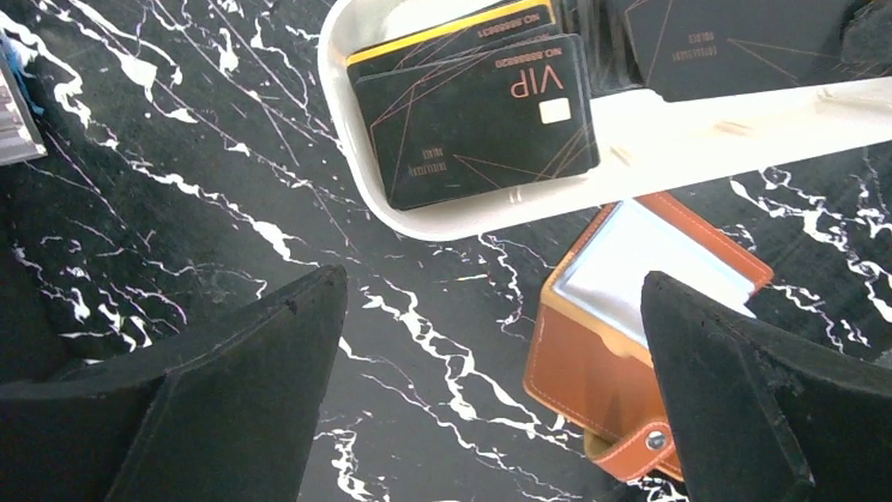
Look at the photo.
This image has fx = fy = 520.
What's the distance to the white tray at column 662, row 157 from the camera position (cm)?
24.1
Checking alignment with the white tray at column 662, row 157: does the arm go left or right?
right
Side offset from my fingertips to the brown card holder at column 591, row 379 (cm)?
5.2 right
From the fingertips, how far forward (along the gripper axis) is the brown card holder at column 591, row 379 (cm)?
2.9
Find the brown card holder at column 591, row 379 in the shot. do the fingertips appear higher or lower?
higher
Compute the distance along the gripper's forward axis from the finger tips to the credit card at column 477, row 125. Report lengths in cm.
7.7
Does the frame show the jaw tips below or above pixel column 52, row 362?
above
